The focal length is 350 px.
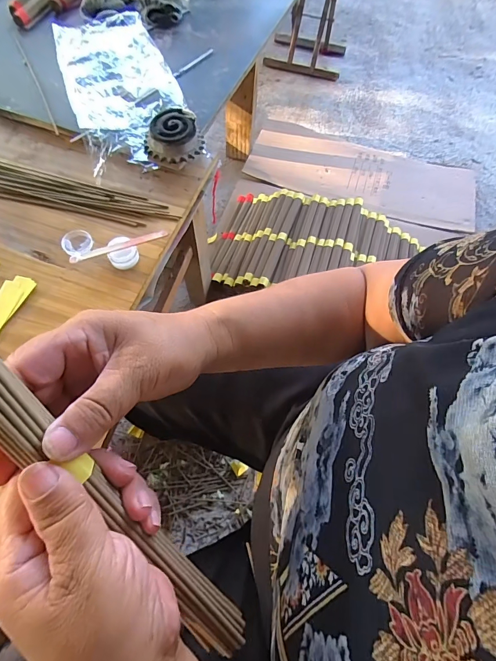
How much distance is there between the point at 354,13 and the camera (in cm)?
154.3

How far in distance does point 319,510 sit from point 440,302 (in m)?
0.152

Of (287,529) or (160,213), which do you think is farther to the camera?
(160,213)

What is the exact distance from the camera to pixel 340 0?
144.7 cm

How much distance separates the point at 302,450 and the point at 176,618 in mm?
130

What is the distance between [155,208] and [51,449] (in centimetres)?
40.9

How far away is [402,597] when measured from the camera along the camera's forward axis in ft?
0.517

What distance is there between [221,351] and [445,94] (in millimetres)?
1608

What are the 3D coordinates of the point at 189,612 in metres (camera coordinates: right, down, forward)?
(-0.032, 0.158, 0.208)

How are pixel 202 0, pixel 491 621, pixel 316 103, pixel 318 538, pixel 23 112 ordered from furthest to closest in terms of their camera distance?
pixel 316 103
pixel 202 0
pixel 23 112
pixel 318 538
pixel 491 621

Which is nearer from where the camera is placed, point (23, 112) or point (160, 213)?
point (160, 213)

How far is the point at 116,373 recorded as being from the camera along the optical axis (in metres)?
0.182

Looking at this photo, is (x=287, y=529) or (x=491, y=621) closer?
(x=491, y=621)

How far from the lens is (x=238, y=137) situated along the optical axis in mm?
1052

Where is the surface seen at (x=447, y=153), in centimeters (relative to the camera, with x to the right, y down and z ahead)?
(68.7, -61.1, 117.2)

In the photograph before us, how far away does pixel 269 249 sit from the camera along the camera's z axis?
0.850 m

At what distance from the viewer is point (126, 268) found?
1.499 ft

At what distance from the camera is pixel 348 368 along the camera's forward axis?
272mm

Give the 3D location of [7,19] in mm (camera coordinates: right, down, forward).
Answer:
(-444, -576, 625)

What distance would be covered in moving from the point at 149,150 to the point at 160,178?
0.041 meters

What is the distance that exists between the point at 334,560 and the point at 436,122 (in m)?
1.516

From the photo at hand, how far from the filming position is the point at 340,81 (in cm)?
130.4

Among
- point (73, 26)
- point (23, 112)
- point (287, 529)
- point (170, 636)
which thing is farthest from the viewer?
point (73, 26)
